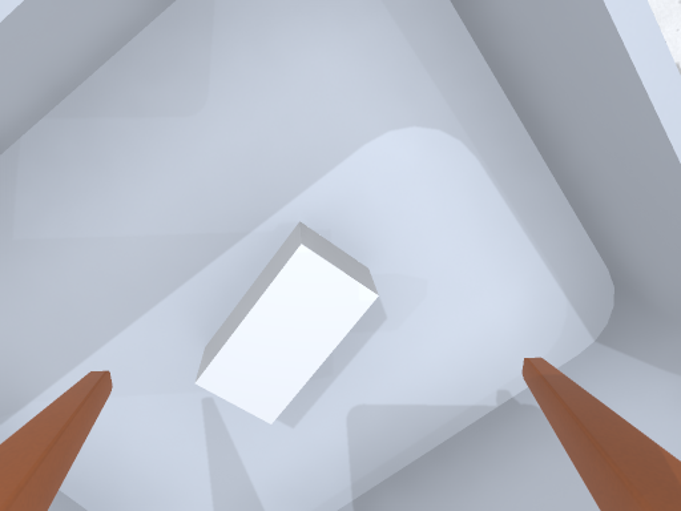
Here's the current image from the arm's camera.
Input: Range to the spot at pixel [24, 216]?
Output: 16.0 cm
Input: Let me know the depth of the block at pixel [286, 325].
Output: 15.8 cm
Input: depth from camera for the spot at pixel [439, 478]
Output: 19.5 cm
